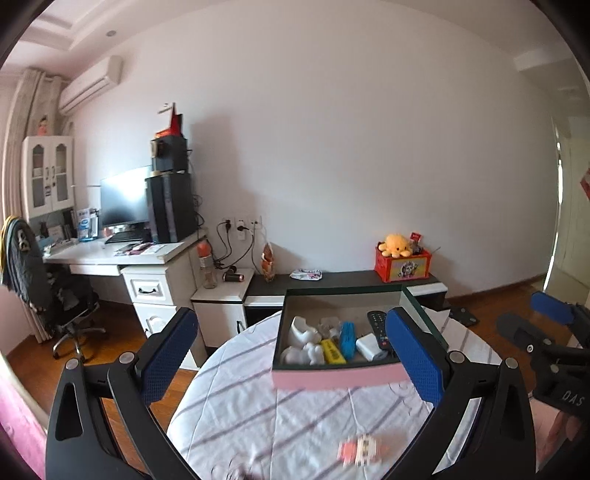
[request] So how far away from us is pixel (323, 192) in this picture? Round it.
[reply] It's 1.34 metres away.
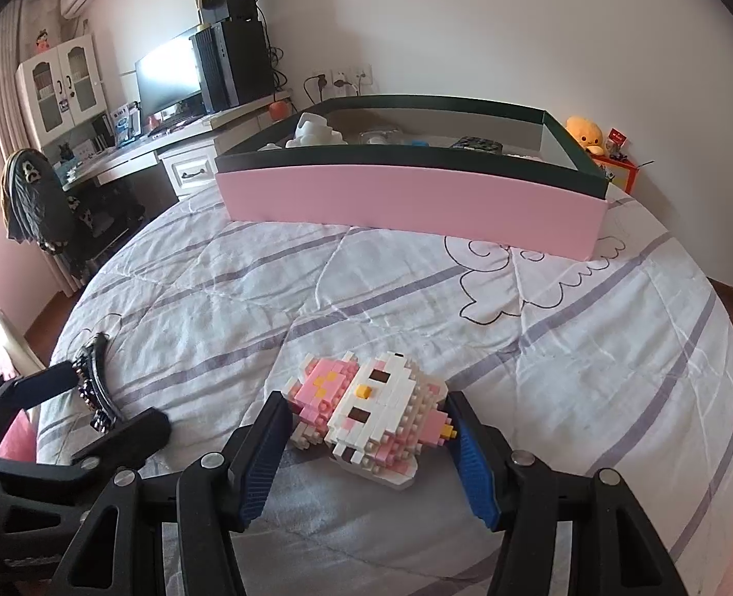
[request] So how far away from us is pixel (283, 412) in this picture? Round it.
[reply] It's 0.10 metres away.
